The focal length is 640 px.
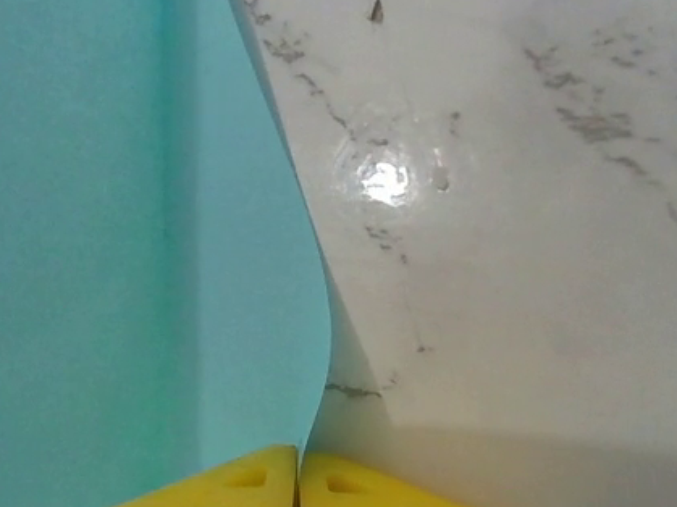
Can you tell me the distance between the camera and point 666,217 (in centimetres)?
6.3

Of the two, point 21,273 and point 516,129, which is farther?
point 21,273

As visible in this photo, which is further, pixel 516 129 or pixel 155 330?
pixel 155 330

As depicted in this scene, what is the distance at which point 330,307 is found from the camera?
0.088 metres

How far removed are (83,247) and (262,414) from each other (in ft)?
0.121

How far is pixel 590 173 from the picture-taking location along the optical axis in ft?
0.215

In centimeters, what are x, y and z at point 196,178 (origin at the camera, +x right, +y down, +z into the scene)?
(-2.2, -1.1, 9.5)

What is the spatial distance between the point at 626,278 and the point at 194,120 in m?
0.062

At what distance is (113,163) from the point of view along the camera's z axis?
0.311 feet

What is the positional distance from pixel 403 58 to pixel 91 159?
4.9cm

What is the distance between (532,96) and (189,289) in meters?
0.058

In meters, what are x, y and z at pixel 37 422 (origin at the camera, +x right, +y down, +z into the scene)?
(-0.046, 0.026, 0.094)

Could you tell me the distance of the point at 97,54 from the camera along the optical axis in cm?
9.1

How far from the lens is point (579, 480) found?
0.237ft

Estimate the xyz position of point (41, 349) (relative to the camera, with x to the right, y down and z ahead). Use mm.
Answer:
(-45, 14, 93)

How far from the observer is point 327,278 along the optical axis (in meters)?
0.087

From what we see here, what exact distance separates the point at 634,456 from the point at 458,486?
22mm

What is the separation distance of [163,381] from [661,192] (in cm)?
7.8

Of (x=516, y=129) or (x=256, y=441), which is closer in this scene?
(x=516, y=129)

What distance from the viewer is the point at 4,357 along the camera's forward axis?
0.090 m

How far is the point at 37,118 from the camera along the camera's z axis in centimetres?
8.8
